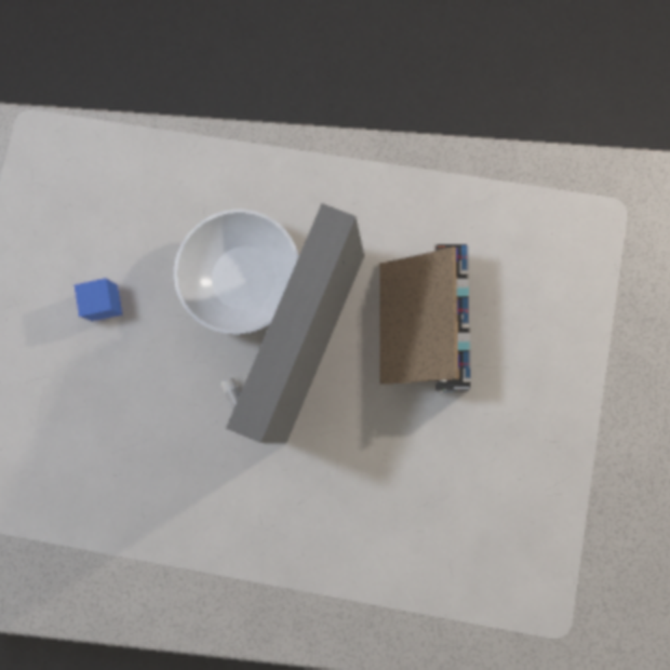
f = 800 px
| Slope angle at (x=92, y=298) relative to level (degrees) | 0 |
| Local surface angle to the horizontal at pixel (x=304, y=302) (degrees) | 0 |
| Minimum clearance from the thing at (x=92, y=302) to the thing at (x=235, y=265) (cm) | 7 |
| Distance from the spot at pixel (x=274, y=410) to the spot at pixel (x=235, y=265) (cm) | 21 |
